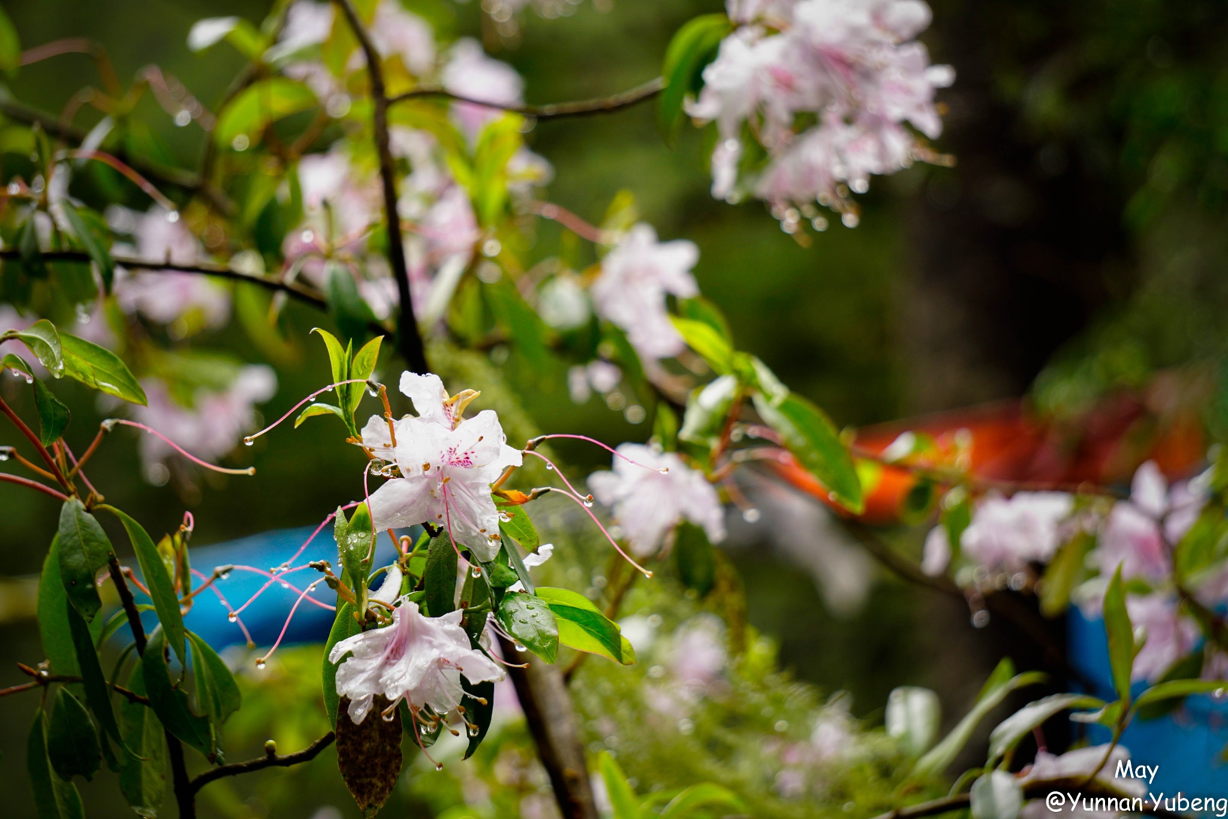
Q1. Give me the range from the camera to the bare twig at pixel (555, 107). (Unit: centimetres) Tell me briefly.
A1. The distance between the lens and the bare twig at pixel (555, 107) is 47.6 centimetres.

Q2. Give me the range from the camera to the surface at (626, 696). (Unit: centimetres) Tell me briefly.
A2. The distance between the lens and the surface at (626, 696) is 58.2 centimetres.

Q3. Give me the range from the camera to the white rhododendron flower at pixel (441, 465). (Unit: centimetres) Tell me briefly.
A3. The distance between the lens and the white rhododendron flower at pixel (441, 465) is 31.4 centimetres.

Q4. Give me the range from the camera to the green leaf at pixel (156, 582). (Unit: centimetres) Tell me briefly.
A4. The distance between the lens and the green leaf at pixel (156, 582) is 33.2 centimetres.

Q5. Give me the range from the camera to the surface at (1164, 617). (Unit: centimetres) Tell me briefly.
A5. The distance between the lens and the surface at (1164, 617) is 60.5 centimetres.

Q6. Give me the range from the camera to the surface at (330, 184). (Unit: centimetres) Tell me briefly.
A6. The distance between the lens and the surface at (330, 184) is 70.4 centimetres.

